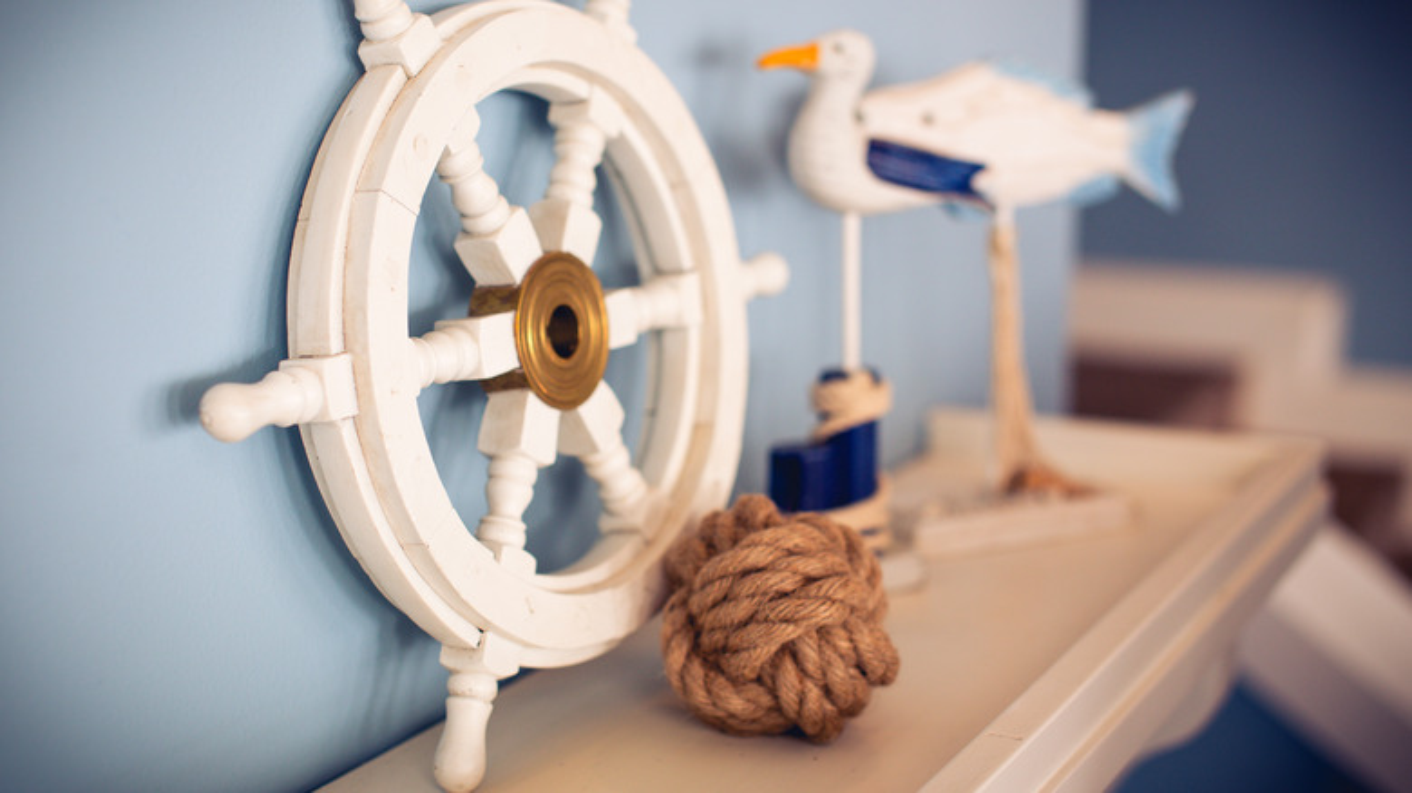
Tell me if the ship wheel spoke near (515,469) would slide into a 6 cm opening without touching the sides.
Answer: yes
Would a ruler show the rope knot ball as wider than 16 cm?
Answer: no
